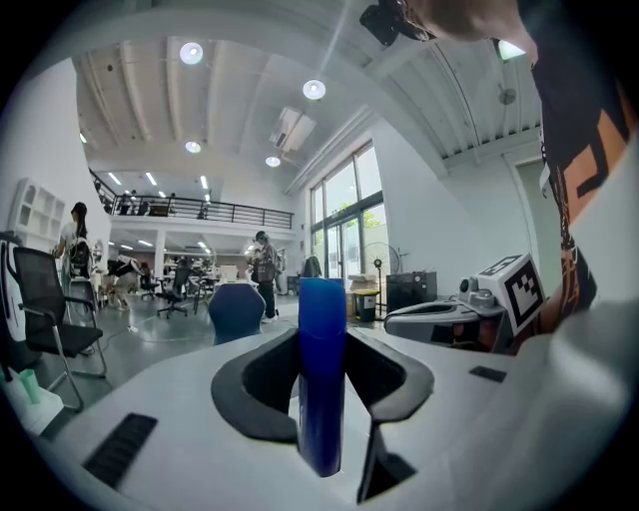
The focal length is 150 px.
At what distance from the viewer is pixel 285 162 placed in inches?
221.31

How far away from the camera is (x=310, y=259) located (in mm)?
4978

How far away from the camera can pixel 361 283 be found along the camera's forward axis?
321.8cm

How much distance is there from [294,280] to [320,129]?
17.698ft

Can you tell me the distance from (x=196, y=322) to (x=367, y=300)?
3083mm

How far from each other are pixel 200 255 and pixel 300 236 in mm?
3940

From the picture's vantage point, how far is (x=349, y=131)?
348.5 centimetres

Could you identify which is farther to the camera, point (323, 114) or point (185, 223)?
point (185, 223)

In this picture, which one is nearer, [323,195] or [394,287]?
[394,287]

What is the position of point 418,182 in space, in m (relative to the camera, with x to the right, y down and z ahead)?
(1.795, -1.334, 2.328)

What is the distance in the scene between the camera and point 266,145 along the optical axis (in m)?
4.955

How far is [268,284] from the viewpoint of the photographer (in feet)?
8.544

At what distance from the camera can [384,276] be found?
301.3 cm

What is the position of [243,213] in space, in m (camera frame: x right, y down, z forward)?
(-3.197, -1.714, 5.683)

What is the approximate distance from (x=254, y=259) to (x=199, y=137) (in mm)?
5906

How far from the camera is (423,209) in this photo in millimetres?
2291

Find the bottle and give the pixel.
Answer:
[321,370]

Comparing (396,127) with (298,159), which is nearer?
(396,127)
